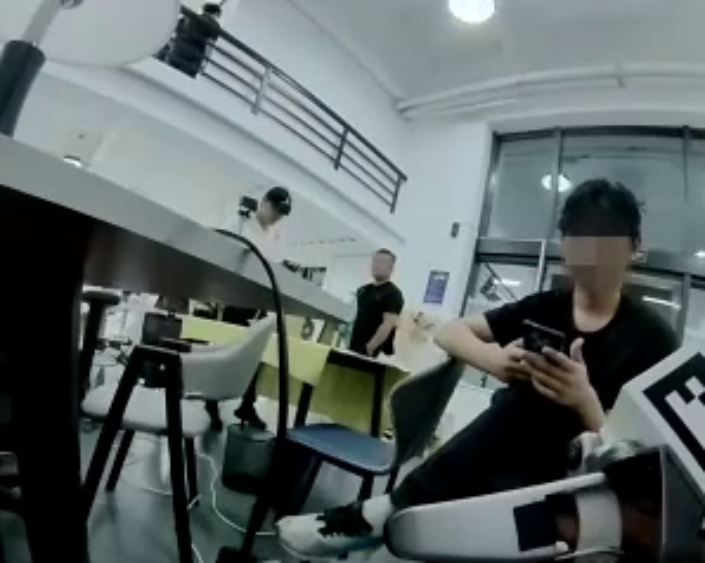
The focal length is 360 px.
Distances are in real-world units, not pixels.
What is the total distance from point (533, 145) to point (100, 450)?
580.7 cm

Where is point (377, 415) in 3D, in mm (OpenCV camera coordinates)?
(134, 647, 1681)

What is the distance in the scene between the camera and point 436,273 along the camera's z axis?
493.3 cm

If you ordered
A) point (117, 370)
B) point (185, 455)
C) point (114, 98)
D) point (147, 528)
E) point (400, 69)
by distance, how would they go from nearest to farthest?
point (147, 528) < point (185, 455) < point (117, 370) < point (114, 98) < point (400, 69)

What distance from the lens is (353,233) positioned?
493.2 cm

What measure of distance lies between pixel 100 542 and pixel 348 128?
4.987m

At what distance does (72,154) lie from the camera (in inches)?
136.55

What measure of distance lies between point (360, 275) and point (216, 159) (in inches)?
106.43

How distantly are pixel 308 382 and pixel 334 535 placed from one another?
645 mm

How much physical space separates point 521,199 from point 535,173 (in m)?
0.426

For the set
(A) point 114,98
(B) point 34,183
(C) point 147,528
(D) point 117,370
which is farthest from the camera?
(A) point 114,98

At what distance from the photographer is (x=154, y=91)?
2.819m

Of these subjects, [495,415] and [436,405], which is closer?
[495,415]

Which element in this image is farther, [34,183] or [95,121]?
[95,121]

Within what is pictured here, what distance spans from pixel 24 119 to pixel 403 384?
4.242 metres

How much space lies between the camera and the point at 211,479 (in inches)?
53.59

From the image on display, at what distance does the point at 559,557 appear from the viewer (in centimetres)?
10.7

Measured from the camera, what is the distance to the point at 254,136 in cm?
353.7

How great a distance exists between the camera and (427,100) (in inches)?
209.98

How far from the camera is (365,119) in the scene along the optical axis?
5106 mm

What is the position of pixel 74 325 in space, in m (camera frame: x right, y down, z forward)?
(-0.231, 0.024, 0.249)

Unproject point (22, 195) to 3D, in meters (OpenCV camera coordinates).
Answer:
(-0.104, -0.036, 0.092)

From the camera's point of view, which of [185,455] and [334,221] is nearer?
[185,455]
